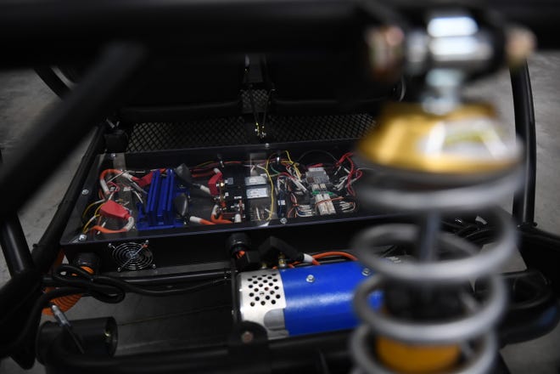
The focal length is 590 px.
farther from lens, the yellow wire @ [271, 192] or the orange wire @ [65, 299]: the yellow wire
